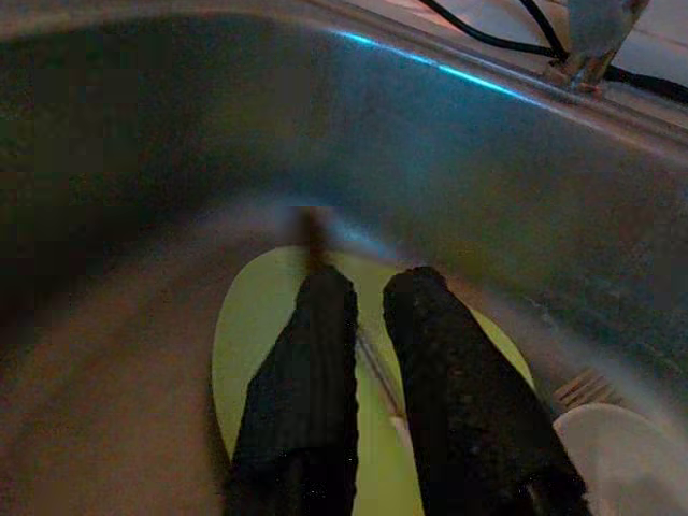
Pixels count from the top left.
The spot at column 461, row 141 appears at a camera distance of 30.1 cm.
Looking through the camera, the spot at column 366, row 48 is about 29.4 cm away.
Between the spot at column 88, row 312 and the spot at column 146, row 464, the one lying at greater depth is the spot at column 88, row 312.
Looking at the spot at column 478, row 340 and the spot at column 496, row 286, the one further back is the spot at column 496, row 286.
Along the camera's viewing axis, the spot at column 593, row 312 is 32.1 cm out.
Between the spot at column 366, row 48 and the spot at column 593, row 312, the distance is 25.5 cm.
